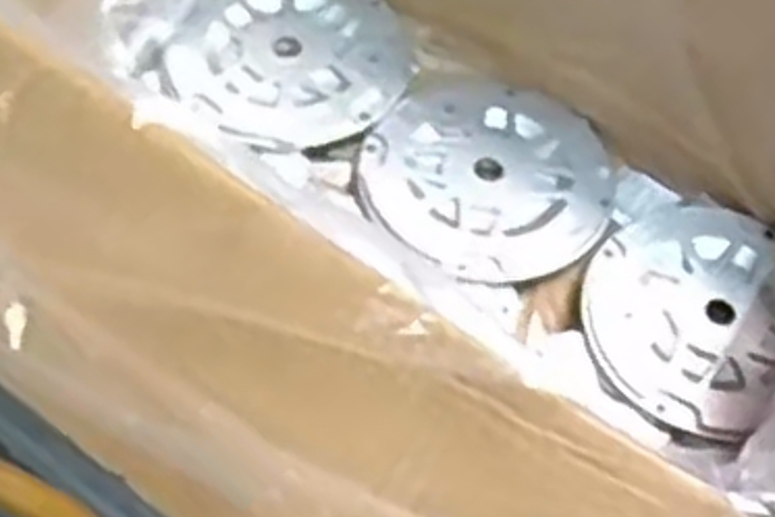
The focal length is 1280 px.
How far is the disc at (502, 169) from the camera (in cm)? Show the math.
Edge pixels: (354, 181), (617, 181)
Physical size ~ 14.5 cm
Apparent size = 617 - 354 = 263 px
Depth = focal length * physical size / apparent size = 1280 * 14.5 / 263 = 70.6 cm
